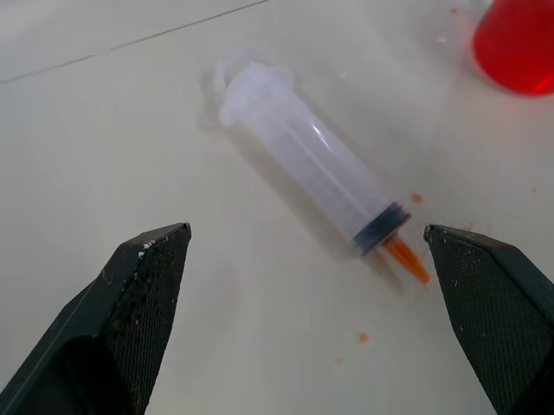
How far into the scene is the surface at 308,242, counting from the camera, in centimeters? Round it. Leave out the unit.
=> 20
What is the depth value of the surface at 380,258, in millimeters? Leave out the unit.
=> 201
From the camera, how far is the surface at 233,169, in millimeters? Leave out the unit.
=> 220
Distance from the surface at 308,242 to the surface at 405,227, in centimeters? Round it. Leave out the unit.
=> 6
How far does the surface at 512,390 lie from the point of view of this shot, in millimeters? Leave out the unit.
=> 64
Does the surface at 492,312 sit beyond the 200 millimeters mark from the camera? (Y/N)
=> N
